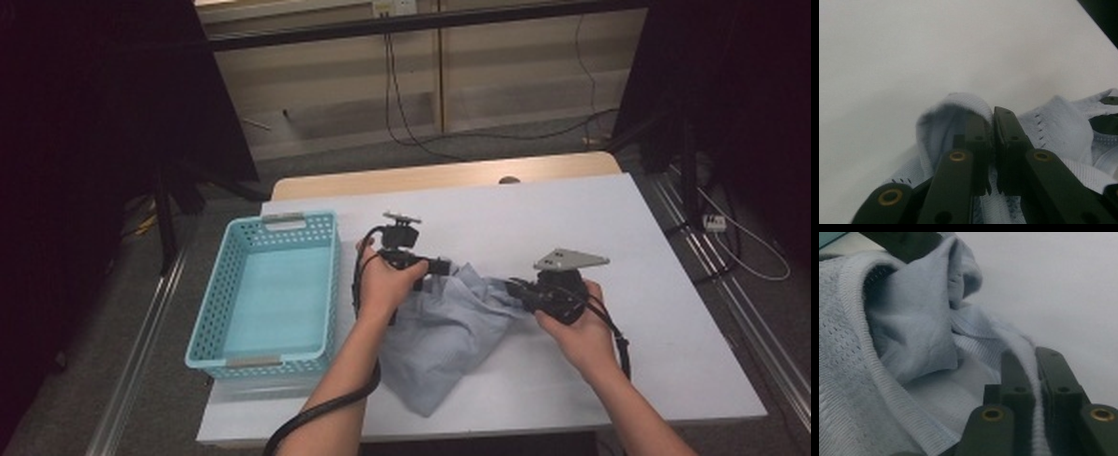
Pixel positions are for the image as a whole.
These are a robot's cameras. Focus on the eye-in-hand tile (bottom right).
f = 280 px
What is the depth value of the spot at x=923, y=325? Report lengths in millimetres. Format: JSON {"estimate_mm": 149}
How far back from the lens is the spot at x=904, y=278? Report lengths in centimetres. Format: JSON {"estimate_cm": 15.4}
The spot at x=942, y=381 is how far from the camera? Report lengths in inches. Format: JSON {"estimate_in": 6.7}
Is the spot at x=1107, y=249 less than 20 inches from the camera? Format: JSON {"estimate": true}
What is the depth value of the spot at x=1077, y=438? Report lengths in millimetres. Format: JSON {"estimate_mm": 70}
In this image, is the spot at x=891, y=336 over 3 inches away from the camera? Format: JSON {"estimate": true}
